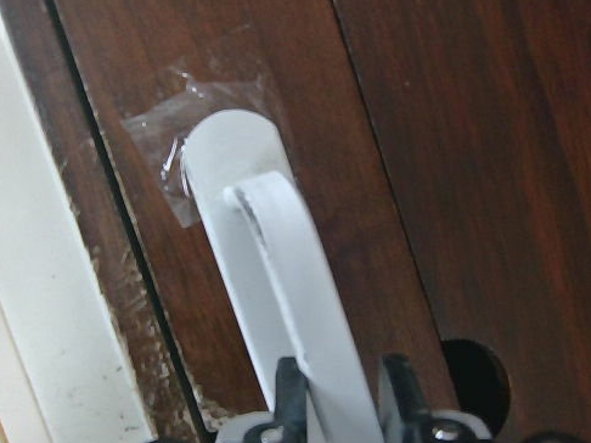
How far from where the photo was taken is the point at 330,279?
0.472 feet

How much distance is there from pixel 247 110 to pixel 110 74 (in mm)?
40

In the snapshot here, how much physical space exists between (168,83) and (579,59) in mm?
138

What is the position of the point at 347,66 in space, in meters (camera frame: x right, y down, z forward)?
(0.016, -0.049, 0.180)

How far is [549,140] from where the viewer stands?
192 mm

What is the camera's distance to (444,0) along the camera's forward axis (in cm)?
18.6

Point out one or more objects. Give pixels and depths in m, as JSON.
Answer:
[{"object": "long white bar handle", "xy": [269, 267], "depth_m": 0.142}]

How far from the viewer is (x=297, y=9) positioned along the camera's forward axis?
0.580 ft

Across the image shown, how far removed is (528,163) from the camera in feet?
0.626

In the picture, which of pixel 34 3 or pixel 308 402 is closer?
pixel 308 402

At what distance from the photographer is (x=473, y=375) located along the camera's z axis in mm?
185

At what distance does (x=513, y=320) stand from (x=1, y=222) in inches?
6.39

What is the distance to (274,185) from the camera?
0.145 m

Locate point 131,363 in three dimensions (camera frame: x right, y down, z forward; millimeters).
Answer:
(-47, 41, 162)

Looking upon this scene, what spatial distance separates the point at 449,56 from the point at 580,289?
91mm

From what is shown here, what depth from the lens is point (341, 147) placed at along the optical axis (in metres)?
0.179

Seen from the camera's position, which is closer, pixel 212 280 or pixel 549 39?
pixel 212 280

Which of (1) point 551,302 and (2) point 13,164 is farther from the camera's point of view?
(1) point 551,302
